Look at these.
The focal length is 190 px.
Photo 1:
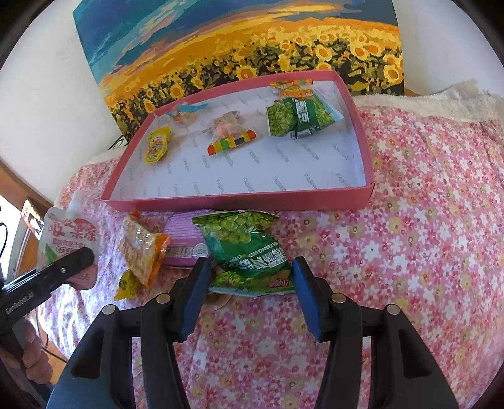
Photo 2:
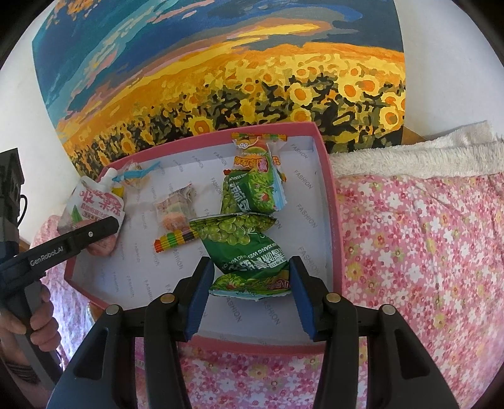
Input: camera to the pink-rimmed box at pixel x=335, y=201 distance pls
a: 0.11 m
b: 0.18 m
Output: a: 0.11 m
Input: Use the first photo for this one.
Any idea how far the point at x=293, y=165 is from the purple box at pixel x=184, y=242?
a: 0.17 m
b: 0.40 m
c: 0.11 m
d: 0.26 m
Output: c: 0.11 m
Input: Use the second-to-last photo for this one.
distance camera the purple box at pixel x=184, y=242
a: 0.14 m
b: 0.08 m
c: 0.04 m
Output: a: 0.14 m
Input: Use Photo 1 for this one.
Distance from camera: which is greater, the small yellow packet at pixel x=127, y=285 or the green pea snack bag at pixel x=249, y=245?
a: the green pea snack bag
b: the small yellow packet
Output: b: the small yellow packet
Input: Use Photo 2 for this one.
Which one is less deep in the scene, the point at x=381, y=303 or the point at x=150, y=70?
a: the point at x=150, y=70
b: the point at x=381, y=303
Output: b: the point at x=381, y=303
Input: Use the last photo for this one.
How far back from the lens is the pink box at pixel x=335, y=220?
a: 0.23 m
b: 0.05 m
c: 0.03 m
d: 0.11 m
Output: d: 0.11 m
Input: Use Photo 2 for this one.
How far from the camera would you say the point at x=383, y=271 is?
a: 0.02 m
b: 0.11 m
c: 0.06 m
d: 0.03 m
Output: b: 0.11 m
